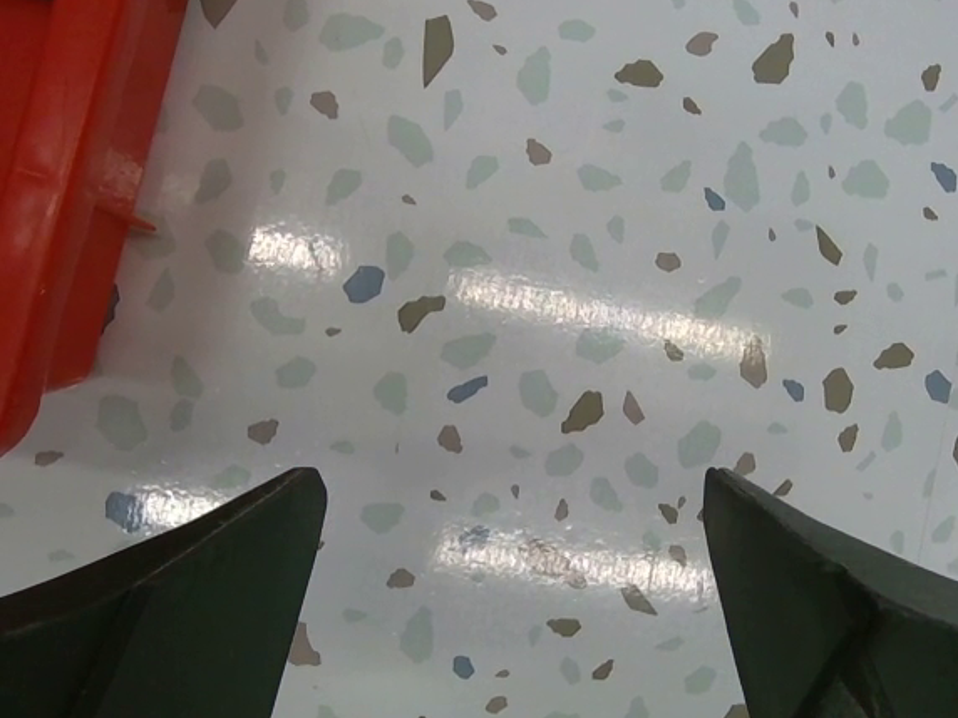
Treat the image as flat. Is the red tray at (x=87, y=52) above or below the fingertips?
above
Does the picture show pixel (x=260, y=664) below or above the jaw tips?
below
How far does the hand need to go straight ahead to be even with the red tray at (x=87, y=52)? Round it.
approximately 0.08 meters
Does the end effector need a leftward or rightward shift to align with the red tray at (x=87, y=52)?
left
